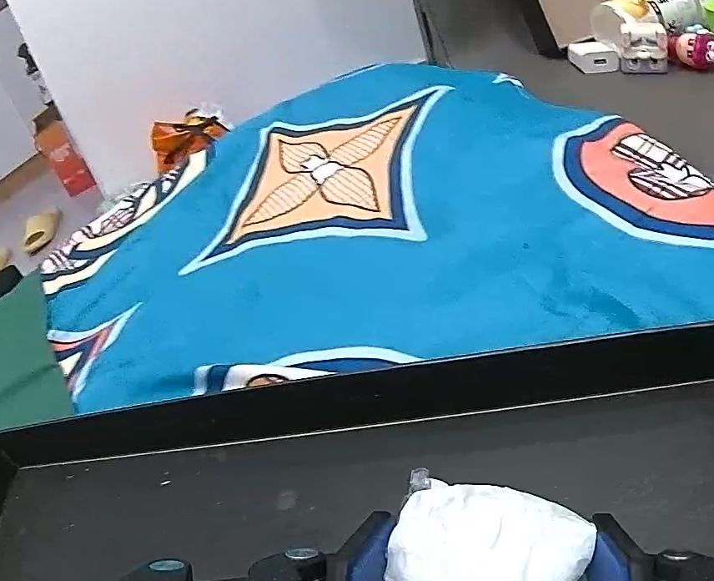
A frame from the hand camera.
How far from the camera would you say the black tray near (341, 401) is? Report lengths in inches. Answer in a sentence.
That's 10.1 in.
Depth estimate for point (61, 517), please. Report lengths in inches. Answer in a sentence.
It's about 11.9 in away.
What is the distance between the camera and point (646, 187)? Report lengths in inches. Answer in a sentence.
I'd estimate 12.4 in.
